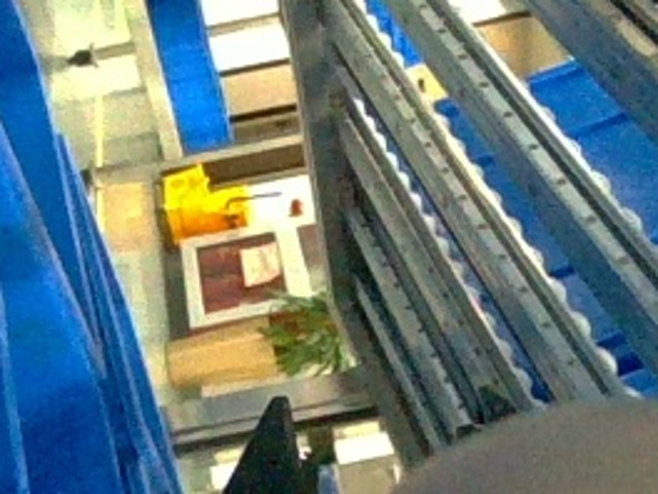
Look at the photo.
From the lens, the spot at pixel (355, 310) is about 1507 millimeters away.
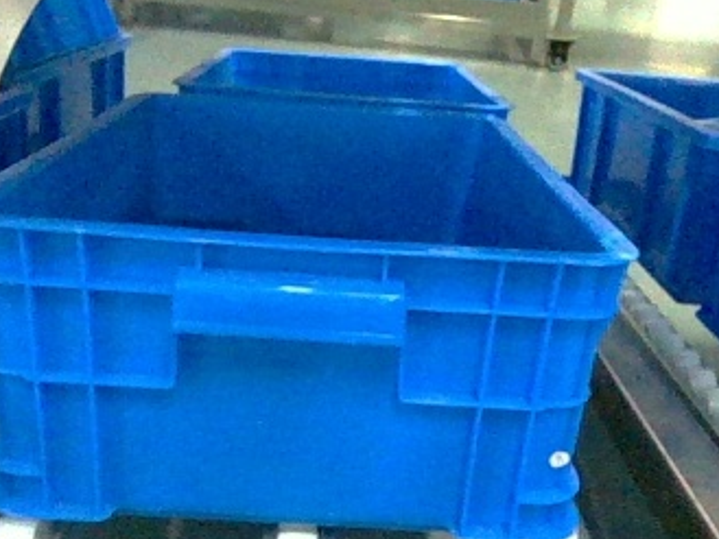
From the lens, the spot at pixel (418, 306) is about 402 millimeters away.
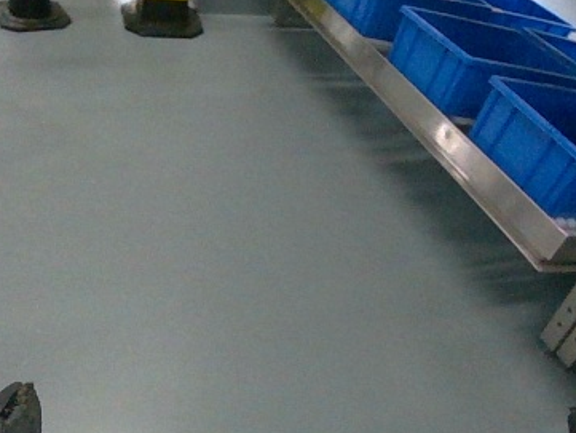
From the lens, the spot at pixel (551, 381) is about 1593 millimeters away.
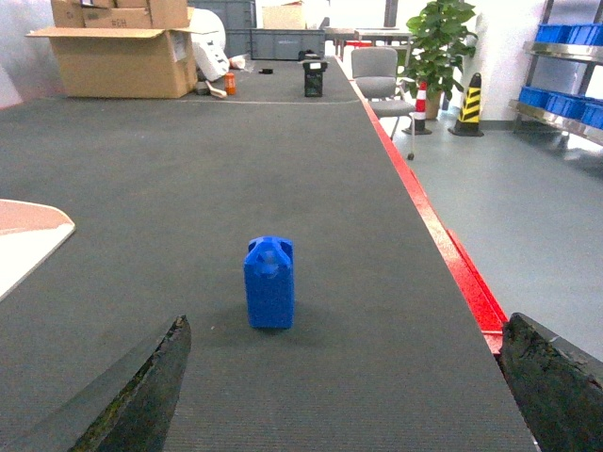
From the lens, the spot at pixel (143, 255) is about 520 millimeters away.
